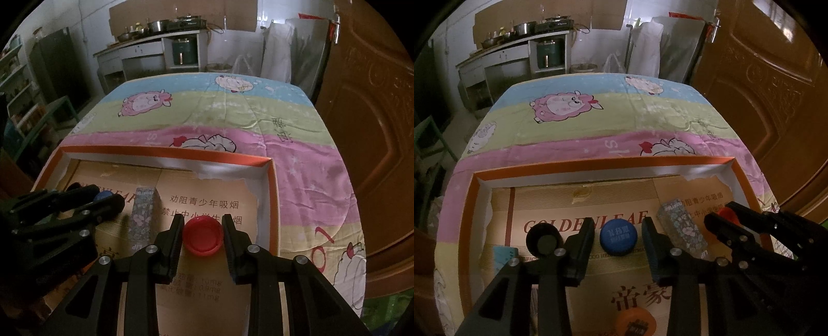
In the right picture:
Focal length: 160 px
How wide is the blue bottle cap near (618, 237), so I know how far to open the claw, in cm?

3cm

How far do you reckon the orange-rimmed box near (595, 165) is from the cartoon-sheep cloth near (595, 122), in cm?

11cm

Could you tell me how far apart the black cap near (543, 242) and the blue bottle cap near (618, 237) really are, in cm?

6cm

